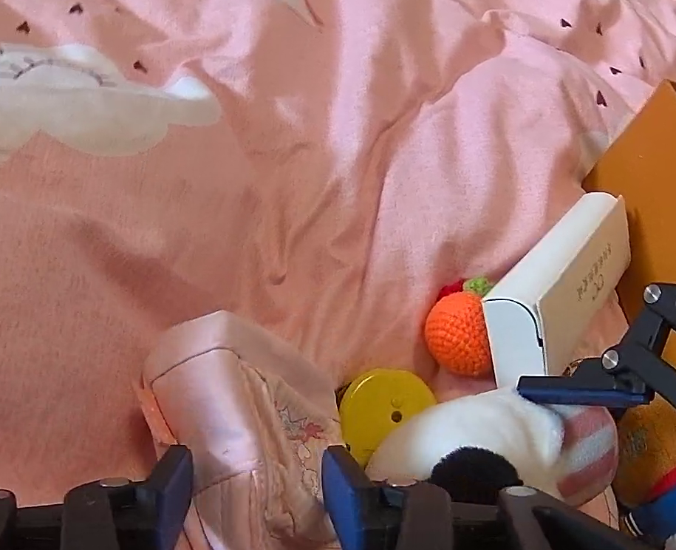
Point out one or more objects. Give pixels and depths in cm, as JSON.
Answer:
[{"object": "pink duvet", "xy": [111, 206], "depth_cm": 19.1}, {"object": "pink pouch", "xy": [251, 428], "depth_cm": 13.3}]

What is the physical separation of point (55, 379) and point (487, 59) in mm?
378

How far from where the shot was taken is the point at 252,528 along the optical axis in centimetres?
12.7

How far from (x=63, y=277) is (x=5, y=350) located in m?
0.033

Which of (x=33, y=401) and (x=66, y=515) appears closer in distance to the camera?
(x=66, y=515)

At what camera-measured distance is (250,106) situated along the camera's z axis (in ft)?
0.992

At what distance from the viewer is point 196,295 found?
22.2cm

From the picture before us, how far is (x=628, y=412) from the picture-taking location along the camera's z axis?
251mm

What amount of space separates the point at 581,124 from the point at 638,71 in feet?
0.662

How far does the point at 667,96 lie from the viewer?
28.9 centimetres

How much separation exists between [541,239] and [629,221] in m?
0.081

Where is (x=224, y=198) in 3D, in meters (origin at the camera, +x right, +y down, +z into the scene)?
(-0.050, -0.035, 0.245)

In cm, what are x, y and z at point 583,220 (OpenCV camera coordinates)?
(13.6, -3.2, 28.6)

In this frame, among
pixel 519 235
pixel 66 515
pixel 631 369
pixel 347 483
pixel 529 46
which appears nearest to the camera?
pixel 66 515

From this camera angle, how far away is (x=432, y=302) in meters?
0.272

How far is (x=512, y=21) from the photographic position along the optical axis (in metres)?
0.439

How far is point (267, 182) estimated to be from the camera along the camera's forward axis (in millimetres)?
289

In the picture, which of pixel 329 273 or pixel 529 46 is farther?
pixel 529 46
